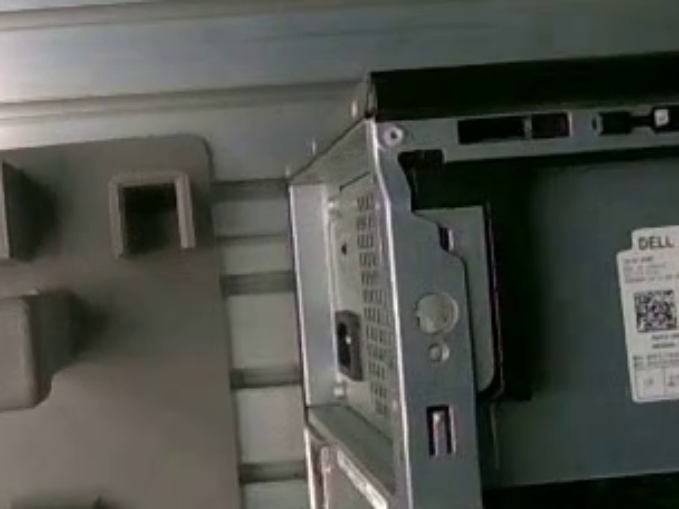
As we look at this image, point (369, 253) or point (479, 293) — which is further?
point (369, 253)

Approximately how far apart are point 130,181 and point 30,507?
0.472ft

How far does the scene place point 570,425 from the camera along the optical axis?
0.757 feet

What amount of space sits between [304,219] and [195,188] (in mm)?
48

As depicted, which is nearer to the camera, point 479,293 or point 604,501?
point 479,293

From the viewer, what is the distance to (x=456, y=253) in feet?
0.698

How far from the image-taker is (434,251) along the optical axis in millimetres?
210

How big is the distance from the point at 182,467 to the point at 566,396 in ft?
0.615

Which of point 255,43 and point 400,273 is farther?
point 255,43

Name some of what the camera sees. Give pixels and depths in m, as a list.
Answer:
- grey holder plate [152, 431]: 0.362 m

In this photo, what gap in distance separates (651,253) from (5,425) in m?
0.253

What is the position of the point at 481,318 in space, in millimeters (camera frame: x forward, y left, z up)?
(214, -32, -15)

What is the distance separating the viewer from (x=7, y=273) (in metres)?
0.352

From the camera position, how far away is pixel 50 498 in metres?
0.353

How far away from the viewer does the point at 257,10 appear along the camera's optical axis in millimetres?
380

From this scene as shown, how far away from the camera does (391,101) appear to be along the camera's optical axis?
8.29 inches

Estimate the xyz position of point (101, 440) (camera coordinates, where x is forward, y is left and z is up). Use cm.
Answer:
(35.8, 9.8, -7.8)

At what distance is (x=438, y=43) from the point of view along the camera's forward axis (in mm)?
392
